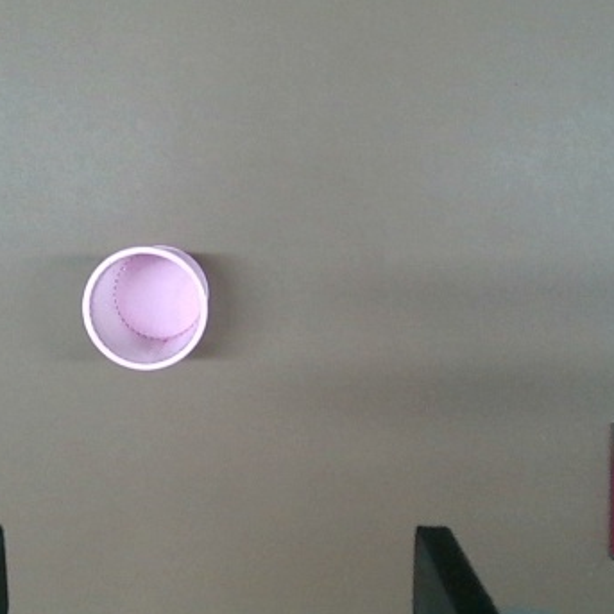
To point the jaws dead-on at the pink cup, how much should they move horizontally and vertically in the gripper's own frame?
8.1 centimetres left; 3.5 centimetres up
How much more forward travel do the fingers need to be level with the pink cup?
43.1 centimetres
